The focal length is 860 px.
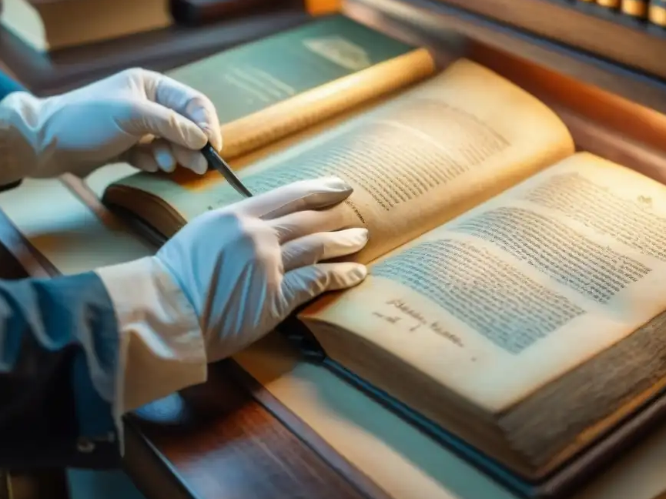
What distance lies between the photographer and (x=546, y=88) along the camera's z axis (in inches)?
41.6

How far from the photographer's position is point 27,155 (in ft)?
3.34

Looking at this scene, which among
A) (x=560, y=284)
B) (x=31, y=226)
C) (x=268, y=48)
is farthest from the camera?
(x=268, y=48)

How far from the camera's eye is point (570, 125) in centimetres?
100

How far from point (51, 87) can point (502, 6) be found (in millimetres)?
644

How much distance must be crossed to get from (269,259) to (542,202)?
11.0 inches

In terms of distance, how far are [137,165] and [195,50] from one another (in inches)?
15.4

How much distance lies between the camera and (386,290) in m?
0.74

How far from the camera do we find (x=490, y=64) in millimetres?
1126

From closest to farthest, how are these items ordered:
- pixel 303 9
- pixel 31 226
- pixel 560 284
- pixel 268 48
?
pixel 560 284 < pixel 31 226 < pixel 268 48 < pixel 303 9

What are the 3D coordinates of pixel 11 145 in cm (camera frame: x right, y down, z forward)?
(-38, -12, 102)

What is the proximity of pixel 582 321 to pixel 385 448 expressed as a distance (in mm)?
188

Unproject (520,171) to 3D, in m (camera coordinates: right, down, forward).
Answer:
(0.20, -0.08, 0.92)

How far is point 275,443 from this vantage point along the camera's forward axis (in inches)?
25.9

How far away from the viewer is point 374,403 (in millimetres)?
697

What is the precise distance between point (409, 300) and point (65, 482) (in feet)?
1.98

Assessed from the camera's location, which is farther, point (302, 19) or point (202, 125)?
point (302, 19)

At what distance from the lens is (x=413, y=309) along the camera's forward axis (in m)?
0.71

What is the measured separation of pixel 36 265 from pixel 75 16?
0.58m

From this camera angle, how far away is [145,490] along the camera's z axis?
706 millimetres

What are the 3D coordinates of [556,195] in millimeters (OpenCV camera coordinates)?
(219, -52, 842)

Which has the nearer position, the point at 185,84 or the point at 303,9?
the point at 185,84

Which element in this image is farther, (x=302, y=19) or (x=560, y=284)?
(x=302, y=19)
